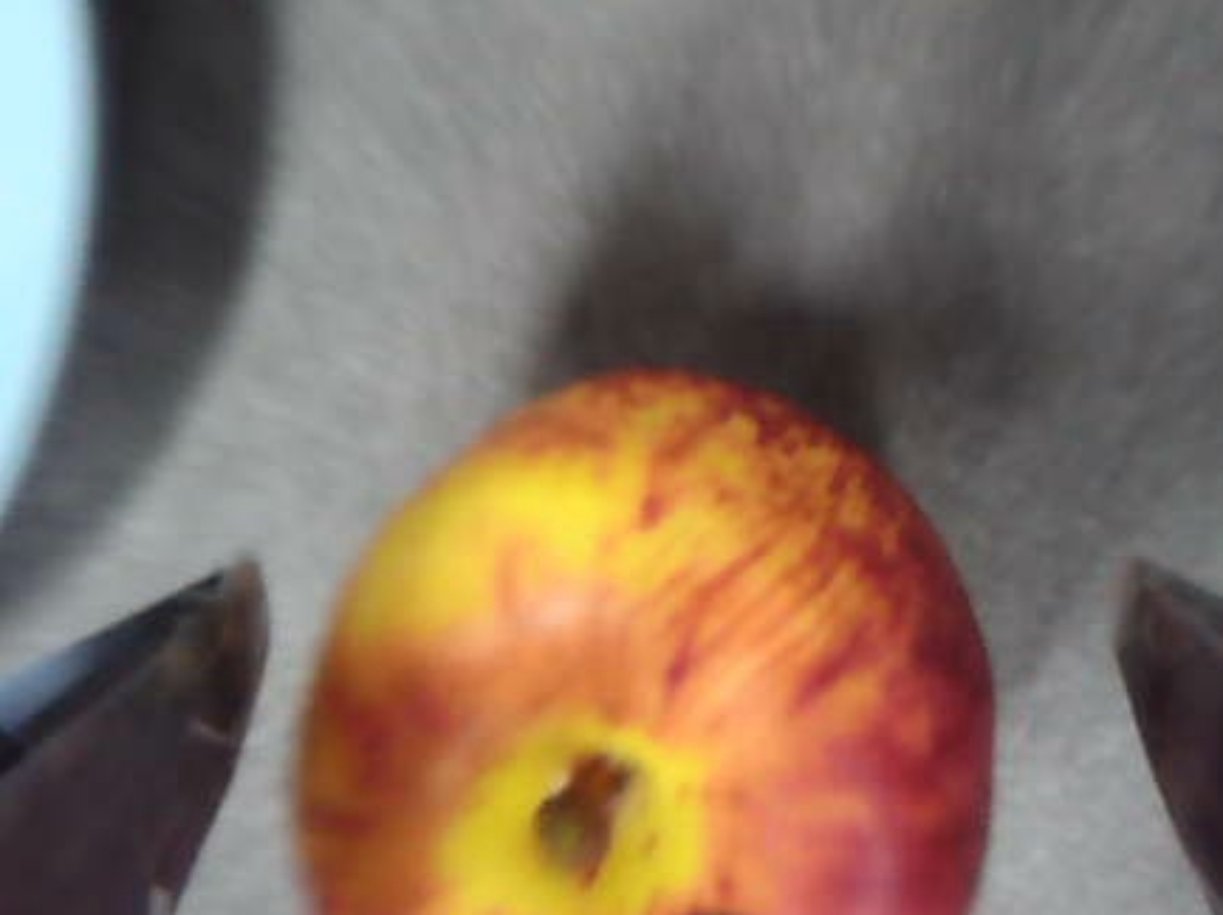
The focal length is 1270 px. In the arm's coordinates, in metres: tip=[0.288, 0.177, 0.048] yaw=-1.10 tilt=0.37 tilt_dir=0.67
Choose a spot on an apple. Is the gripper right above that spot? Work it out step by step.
Apple: at (653, 679)
Spot straight below the gripper: (696, 594)
Error right in the image ≈ -0.001 m
Error up in the image ≈ -0.003 m
Image right, in the arm's axes = (cos(yaw), sin(yaw)) = (cos(-1.10), sin(-1.10)) = (0.454, -0.891)
Image up, in the arm's axes = (-sin(yaw), cos(yaw)) = (0.891, 0.454)
Move = error right × image right + error up × image up = -0.001 × (0.454, -0.891) + (-0.003) × (0.891, 0.454) = (-0.003, 0.000) m
New position = tip + move = (0.288, 0.177) + (-0.003, 0.000) = (0.285, 0.177) m
Length of the move = √((-0.003)² + 0.000²) = 0.003 m
Lined up (within 0.02 m)? 0.003 < 0.02, so yes
